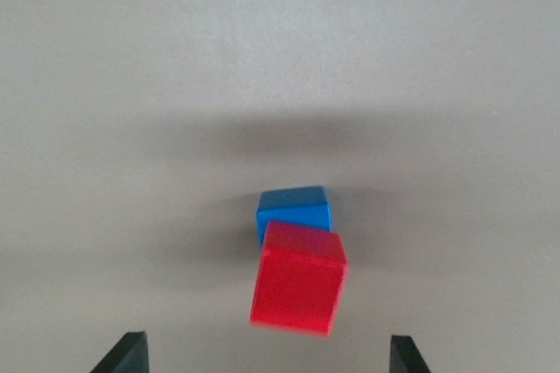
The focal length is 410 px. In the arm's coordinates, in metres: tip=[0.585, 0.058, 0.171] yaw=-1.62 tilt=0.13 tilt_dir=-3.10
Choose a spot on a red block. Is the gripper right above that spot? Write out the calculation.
Red block: pixel (302, 265)
Where the gripper would land: (278, 263)
Gap right in the picture ≈ 0.014 m
Gap up in the picture ≈ -0.001 m
Picture right, in the arm's axes = (cos(yaw), sin(yaw)) = (cos(-1.62), sin(-1.62)) = (-0.049, -0.999)
Picture up, in the arm's axes = (-sin(yaw), cos(yaw)) = (0.999, -0.049)
Move = gap right * picture right + gap up * picture up = 0.014 * (-0.049, -0.999) + (-0.001) * (0.999, -0.049) = (-0.002, -0.014) m
Goal = tip + move = (0.585, 0.058) + (-0.002, -0.014) = (0.583, 0.044) m
Distance to move = sqrt((-0.002)^2 + (-0.014)^2) = 0.014 m
Lined up (within 0.02 m)? 0.014 < 0.02, so yes
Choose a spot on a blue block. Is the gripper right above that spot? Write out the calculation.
Blue block: pixel (305, 207)
Where the gripper would land: (278, 263)
Gap right in the picture ≈ 0.018 m
Gap up in the picture ≈ 0.019 m
Picture right, in the arm's axes = (cos(yaw), sin(yaw)) = (cos(-1.62), sin(-1.62)) = (-0.049, -0.999)
Picture up, in the arm's axes = (-sin(yaw), cos(yaw)) = (0.999, -0.049)
Move = gap right * picture right + gap up * picture up = 0.018 * (-0.049, -0.999) + 0.019 * (0.999, -0.049) = (0.018, -0.019) m
Goal = tip + move = (0.585, 0.058) + (0.018, -0.019) = (0.603, 0.039) m
Distance to move = sqrt(0.018^2 + (-0.019)^2) = 0.026 m
Lined up (within 0.02 m)? 0.026 >= 0.02, so no
